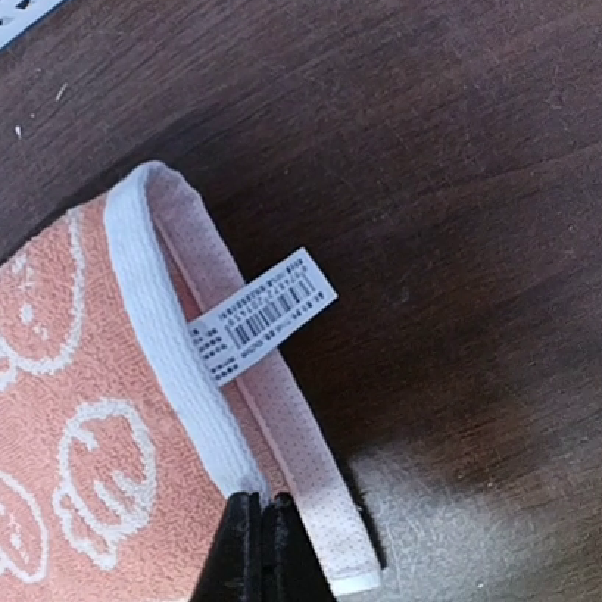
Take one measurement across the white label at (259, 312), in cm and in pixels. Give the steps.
Actual span: about 1.5 cm
Edge pixels: (243, 288), (280, 343)
Span in the image = sqrt((280 - 243)^2 + (343 - 288)^2) = 66 px
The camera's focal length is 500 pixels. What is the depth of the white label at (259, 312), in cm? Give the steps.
Depth = focal length * actual span / span in the image = 500 * 1.5 / 66 = 11.4 cm
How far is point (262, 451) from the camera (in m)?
0.120
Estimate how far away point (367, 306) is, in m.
0.120
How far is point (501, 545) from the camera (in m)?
0.104
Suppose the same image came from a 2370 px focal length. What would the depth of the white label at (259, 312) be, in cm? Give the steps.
Depth = focal length * actual span / span in the image = 2370 * 1.5 / 66 = 53.9 cm
